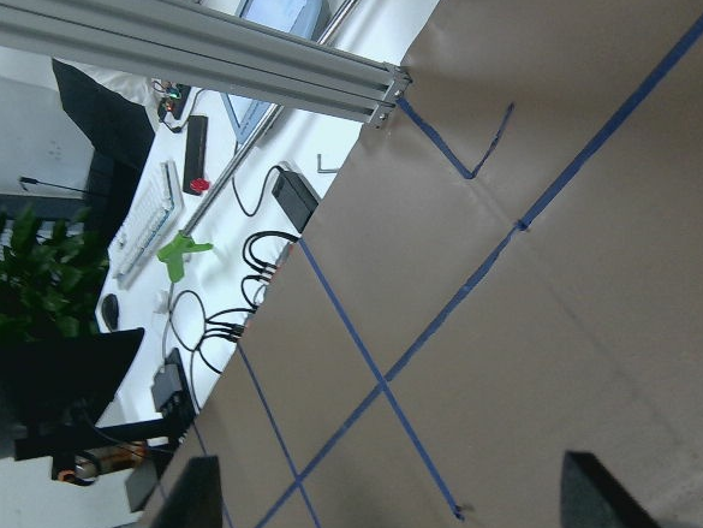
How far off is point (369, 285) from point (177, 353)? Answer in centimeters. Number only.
74.0

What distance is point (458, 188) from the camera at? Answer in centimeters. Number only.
56.4

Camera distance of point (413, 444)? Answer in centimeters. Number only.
61.3

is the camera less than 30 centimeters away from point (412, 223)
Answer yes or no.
No.

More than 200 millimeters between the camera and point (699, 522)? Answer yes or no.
Yes.

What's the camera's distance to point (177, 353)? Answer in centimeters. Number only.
125.4

